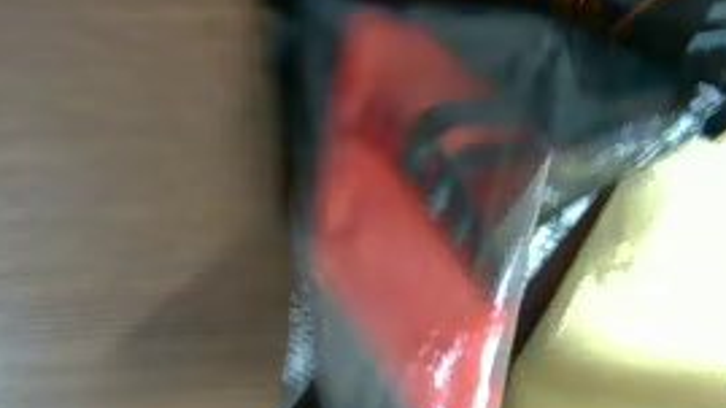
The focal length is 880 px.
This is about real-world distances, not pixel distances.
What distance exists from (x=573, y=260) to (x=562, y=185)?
39mm

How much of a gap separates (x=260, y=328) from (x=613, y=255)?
0.07 m

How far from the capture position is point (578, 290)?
0.15 meters

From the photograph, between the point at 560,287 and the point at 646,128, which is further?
the point at 560,287

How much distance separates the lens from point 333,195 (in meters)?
0.13

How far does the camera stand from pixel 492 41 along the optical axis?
0.389ft

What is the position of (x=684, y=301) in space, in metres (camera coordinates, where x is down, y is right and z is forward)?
(0.016, 0.052, 0.142)

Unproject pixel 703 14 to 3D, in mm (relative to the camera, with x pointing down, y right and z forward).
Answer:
(-25, 45, 113)

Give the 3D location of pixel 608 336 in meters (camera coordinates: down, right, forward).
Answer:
(0.023, 0.043, 0.154)

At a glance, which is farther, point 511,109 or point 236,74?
point 236,74

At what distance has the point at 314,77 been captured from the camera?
0.12m

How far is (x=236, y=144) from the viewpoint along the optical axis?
0.502 ft

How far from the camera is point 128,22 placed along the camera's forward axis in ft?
0.47

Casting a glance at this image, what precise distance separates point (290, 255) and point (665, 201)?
6.7 centimetres

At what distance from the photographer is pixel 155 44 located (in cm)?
14.4

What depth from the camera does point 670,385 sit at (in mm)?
155

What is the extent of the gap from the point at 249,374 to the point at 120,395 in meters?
0.03

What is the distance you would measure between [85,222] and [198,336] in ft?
0.10

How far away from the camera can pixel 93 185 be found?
0.16 metres

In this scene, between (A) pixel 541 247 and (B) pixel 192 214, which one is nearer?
(A) pixel 541 247

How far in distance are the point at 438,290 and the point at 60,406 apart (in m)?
0.10
